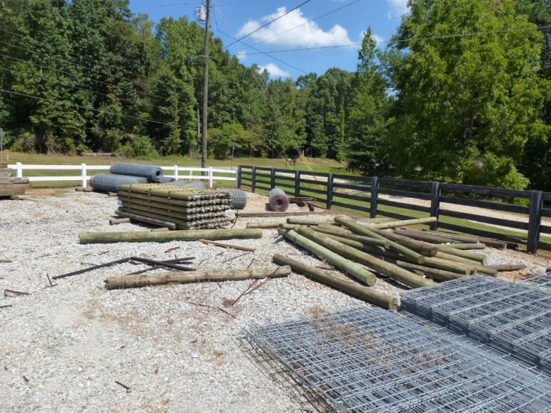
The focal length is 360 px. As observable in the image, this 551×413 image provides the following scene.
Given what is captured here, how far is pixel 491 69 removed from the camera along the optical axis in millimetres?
18094

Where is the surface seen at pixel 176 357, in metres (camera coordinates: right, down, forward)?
(-0.93, 1.43, 3.43)

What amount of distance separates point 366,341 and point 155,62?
193 feet

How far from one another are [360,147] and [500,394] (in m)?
32.9

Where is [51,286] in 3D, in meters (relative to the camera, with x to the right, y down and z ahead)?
(-3.10, 1.10, 5.00)

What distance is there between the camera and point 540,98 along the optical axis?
19391 millimetres

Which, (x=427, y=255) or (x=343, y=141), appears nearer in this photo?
(x=427, y=255)

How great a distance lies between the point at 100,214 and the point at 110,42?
45.8 metres

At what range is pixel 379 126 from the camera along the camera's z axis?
101 feet

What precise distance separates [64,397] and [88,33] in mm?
51720

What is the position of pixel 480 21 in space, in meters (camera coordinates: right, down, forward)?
(10.98, -9.88, 19.38)

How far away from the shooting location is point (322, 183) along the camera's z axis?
44.5 ft

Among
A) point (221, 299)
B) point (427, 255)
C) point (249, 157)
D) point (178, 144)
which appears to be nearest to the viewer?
point (221, 299)

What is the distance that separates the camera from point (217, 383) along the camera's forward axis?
3.07 meters

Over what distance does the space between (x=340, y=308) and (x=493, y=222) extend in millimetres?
5972

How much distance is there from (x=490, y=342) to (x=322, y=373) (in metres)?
1.91

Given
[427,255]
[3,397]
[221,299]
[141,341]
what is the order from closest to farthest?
1. [3,397]
2. [141,341]
3. [221,299]
4. [427,255]

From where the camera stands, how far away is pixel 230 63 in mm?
67875

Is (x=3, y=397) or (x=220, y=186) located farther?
(x=220, y=186)

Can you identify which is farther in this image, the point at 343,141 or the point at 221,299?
the point at 343,141

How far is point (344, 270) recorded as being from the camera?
6.09 meters

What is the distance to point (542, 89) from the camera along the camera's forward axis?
1958 cm

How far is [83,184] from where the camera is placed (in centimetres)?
1553
